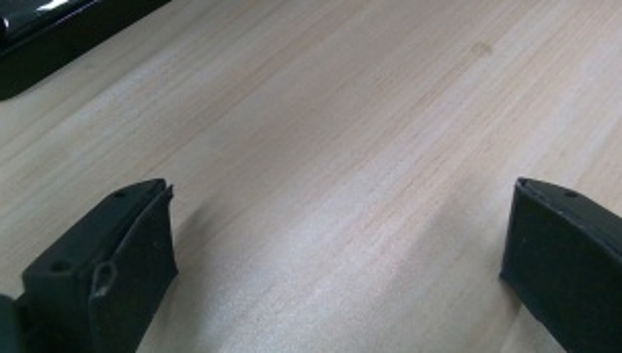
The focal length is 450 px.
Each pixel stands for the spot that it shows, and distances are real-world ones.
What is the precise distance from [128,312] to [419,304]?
61 millimetres

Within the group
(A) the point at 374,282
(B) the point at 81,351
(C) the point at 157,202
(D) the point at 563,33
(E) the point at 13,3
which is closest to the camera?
(B) the point at 81,351

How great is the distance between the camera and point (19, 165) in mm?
113

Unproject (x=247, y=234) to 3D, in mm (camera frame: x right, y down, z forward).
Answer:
(-15, 14, 106)

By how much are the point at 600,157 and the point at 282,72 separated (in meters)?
0.090

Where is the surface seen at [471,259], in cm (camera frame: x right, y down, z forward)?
(3.7, 1.9, 10.6)

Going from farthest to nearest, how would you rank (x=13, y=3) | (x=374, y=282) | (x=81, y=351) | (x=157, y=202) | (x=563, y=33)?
(x=563, y=33)
(x=13, y=3)
(x=374, y=282)
(x=157, y=202)
(x=81, y=351)

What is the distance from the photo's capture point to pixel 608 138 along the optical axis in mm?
123

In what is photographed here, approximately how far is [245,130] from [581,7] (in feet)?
0.389

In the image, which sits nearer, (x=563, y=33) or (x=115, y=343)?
(x=115, y=343)

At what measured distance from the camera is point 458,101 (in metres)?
0.128

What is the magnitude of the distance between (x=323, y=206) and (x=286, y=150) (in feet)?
0.061

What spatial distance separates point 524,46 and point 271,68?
0.078m

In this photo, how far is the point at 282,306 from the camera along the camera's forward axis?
9.9 centimetres

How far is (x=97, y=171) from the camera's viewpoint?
11.3 centimetres

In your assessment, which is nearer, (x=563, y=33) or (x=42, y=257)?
(x=42, y=257)

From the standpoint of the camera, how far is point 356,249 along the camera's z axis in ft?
0.347

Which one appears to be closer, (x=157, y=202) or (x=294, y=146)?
(x=157, y=202)

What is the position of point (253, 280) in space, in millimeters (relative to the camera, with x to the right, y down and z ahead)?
(-13, 24, 101)

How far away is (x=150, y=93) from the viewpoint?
0.125 meters

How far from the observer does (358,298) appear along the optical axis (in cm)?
10.0

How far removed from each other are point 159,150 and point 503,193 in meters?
0.090

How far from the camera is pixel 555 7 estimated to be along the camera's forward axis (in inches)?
5.82
